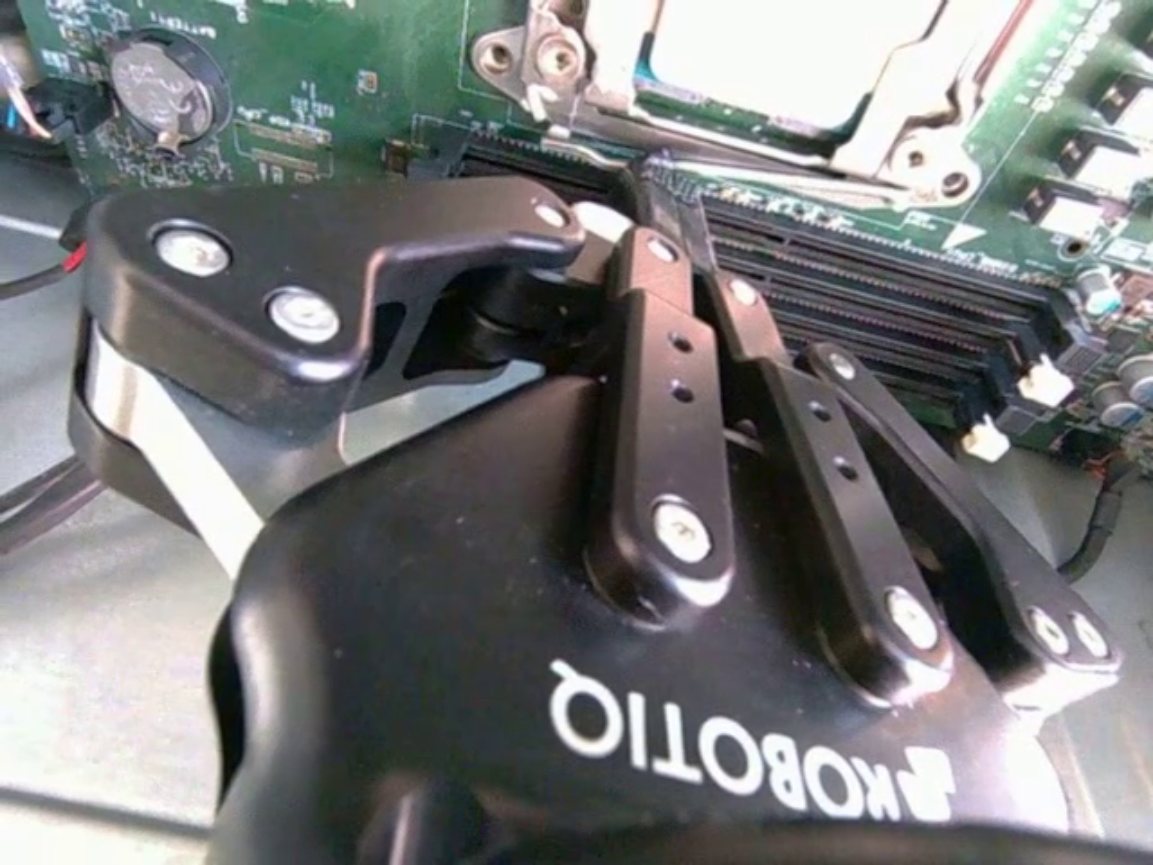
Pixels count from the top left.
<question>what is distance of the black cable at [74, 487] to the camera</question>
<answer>113 millimeters</answer>
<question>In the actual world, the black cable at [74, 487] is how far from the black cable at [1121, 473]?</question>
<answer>222 millimeters</answer>
